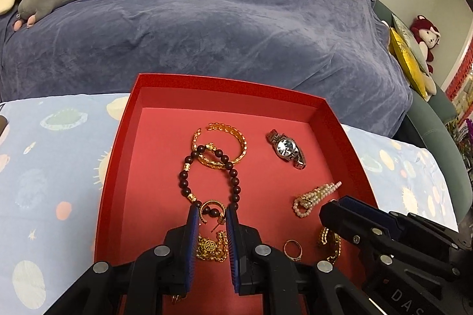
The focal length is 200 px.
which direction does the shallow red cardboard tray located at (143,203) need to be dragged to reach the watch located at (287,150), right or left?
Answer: right
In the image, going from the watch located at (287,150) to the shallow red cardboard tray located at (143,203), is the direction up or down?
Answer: down
